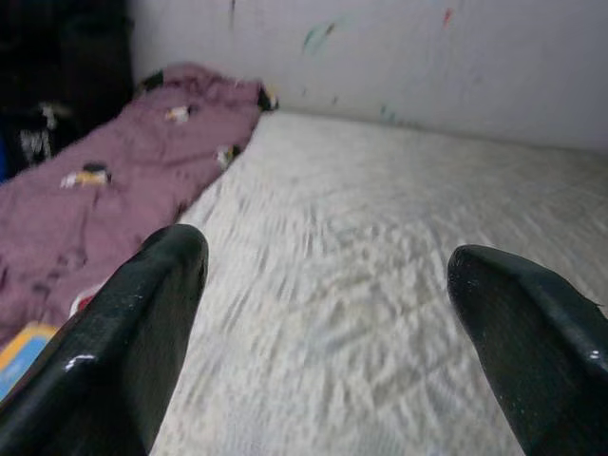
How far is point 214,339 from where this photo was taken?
54.3 centimetres

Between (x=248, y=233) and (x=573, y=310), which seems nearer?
(x=573, y=310)

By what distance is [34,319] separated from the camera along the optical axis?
503 millimetres

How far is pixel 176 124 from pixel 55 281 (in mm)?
685

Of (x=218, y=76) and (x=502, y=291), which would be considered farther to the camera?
(x=218, y=76)

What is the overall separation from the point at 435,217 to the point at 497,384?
2.798 feet

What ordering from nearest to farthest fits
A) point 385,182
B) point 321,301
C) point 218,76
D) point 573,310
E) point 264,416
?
point 573,310
point 264,416
point 321,301
point 385,182
point 218,76

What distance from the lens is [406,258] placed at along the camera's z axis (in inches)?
29.29

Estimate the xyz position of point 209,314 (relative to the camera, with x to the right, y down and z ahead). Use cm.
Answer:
(-14.6, 12.8, 58.0)

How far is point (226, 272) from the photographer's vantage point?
0.663 meters

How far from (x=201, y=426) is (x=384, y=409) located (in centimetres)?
21.9

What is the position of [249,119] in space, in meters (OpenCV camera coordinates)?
(-0.185, -0.358, 1.245)

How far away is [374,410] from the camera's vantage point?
0.473 metres

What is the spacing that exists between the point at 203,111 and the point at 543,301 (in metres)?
1.280

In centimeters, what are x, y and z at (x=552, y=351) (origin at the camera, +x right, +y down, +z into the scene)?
(4.0, 2.0, 6.3)

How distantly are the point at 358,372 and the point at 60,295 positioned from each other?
1.420ft

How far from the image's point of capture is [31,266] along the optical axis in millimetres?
584

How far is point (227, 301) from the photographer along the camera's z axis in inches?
23.85

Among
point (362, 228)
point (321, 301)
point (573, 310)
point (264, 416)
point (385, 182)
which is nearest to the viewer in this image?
point (573, 310)

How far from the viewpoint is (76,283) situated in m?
0.569

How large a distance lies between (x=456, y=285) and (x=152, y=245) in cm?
7.4

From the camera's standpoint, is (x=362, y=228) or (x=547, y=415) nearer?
(x=547, y=415)

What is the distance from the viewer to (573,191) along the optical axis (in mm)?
1100
